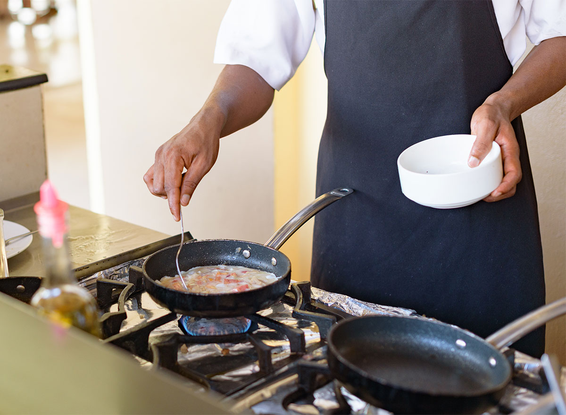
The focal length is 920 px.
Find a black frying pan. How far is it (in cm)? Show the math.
Position in the image: (230, 257)
Edge pixels: (153, 298), (353, 191)
Span in pixels = √((353 − 153)² + (298 − 191)²) = 227 px
True span ≈ 33.4 cm
Distance = focal length × true span / span in pixels = 920 × 33.4 / 227 = 135.4 cm
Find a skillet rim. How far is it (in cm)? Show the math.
Position in the image: (413, 389)
Edge pixels: (326, 342), (511, 374)
Span in pixels = √((511 − 326)² + (374 − 342)²) = 188 px
True span ≈ 21.1 cm
Distance = focal length × true span / span in pixels = 920 × 21.1 / 188 = 103.3 cm
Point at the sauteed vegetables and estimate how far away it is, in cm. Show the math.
Position in the image: (219, 279)
Edge pixels: (158, 282), (277, 278)
Span in pixels = √((277 − 158)² + (282 − 278)²) = 119 px
True span ≈ 17.4 cm
Distance = focal length × true span / span in pixels = 920 × 17.4 / 119 = 134.5 cm
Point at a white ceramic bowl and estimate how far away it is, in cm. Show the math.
Position in the image: (447, 172)
Edge pixels: (399, 172), (502, 172)
Span in pixels = 502 − 399 = 103 px
True span ≈ 15.5 cm
Distance = focal length × true span / span in pixels = 920 × 15.5 / 103 = 138.4 cm
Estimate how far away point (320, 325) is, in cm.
123.2
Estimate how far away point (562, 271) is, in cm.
218.9
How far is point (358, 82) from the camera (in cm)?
167.2
